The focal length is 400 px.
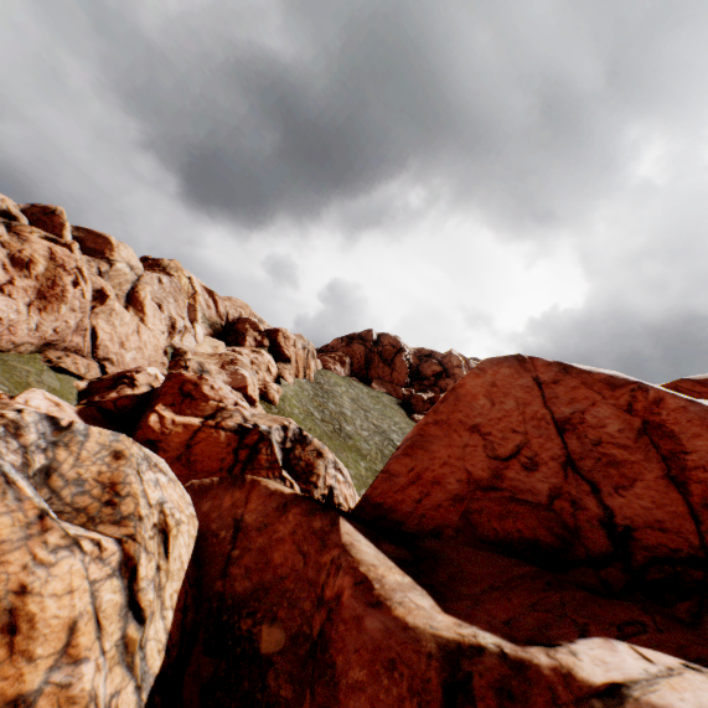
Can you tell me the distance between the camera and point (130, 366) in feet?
80.2

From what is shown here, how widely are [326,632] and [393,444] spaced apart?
38.6 m

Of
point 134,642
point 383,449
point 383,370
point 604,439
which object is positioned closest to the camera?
point 134,642

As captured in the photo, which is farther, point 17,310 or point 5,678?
point 17,310

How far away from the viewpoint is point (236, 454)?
1766cm

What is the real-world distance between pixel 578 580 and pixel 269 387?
3134cm

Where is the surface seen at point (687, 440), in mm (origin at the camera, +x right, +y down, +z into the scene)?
(13466, 3560, 15499)

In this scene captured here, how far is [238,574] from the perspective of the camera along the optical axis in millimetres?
12288

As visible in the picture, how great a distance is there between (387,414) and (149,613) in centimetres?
4984

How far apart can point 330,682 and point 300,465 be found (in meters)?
10.7

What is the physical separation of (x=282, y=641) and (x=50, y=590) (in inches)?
233

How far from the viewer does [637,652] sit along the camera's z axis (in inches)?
323

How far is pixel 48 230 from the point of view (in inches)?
946

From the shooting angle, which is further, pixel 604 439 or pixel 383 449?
pixel 383 449

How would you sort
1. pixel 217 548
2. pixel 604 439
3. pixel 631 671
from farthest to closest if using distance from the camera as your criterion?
pixel 604 439, pixel 217 548, pixel 631 671

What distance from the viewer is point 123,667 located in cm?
808

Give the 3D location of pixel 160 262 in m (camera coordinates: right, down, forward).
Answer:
(-19.08, -8.89, 40.22)

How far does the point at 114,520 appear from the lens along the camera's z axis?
366 inches

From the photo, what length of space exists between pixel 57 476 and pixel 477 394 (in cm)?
1730

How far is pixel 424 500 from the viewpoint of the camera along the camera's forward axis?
1768cm

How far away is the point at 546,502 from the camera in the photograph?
16864 mm

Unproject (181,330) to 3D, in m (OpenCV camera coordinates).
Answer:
(-14.20, -1.79, 33.32)

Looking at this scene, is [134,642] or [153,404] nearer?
[134,642]
